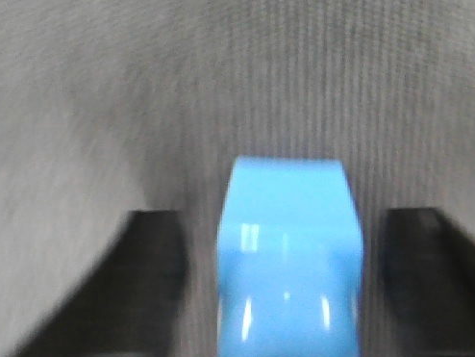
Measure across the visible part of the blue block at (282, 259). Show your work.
True size ≈ 3.0 cm
Endpoints: (218, 259), (362, 259)
Size in pixels = 362 − 218 = 144 px
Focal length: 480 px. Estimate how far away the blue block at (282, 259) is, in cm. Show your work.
Distance = focal length × true size / size in pixels = 480 × 3.0 / 144 = 10.0 cm
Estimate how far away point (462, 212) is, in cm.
14.1
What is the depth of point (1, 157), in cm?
13.6
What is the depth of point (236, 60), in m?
0.129
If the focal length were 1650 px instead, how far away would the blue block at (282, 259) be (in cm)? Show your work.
Distance = focal length × true size / size in pixels = 1650 × 3.0 / 144 = 34.4 cm
